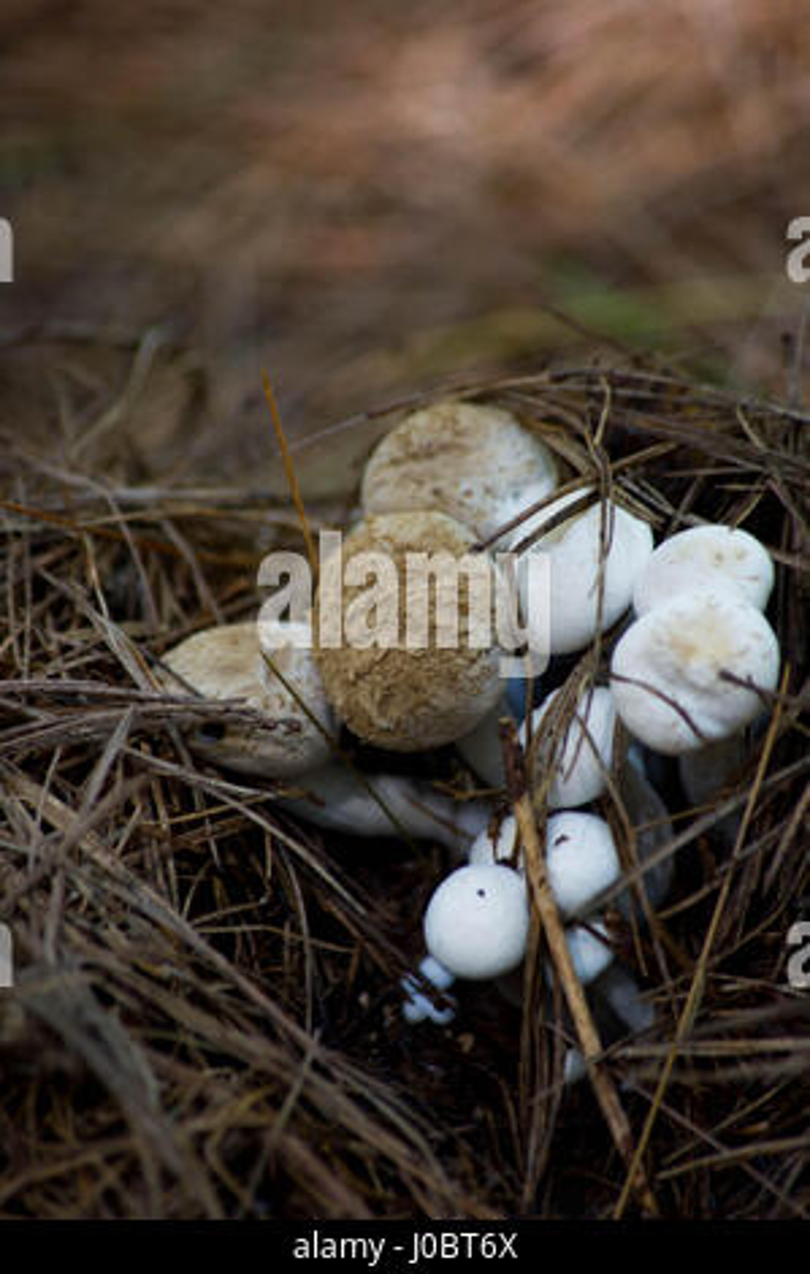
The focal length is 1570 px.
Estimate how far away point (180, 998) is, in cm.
24.4
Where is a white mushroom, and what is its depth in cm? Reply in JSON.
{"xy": [304, 738], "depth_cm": 28.0}
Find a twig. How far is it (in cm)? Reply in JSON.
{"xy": [570, 971], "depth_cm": 25.1}
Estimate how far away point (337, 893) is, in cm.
28.0
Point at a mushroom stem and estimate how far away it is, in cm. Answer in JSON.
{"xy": [386, 809], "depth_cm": 27.9}
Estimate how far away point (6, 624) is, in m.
0.305
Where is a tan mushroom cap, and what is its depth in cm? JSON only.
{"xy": [399, 665], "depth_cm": 26.2}
